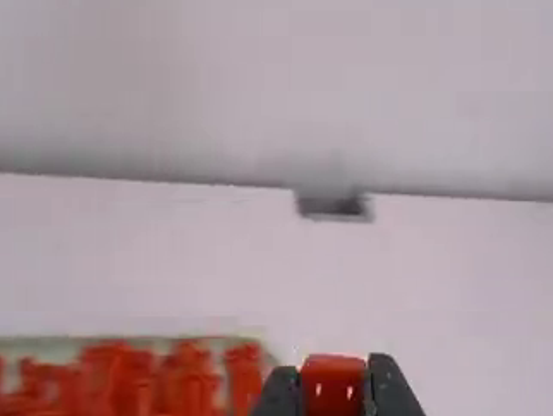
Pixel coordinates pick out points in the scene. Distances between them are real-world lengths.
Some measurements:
Distance (the spot at <177, 260>, the spot at <534, 43>): 12.3 inches.
estimated depth of the spot at <265, 336>: 18.2 inches.
the spot at <79, 128> distance from viewpoint: 19.3 inches.
the spot at <418, 24> range from camera: 18.2 inches.
estimated depth of the spot at <418, 181>: 23.6 inches.
the spot at <177, 260> depth from viewpoint: 19.0 inches.
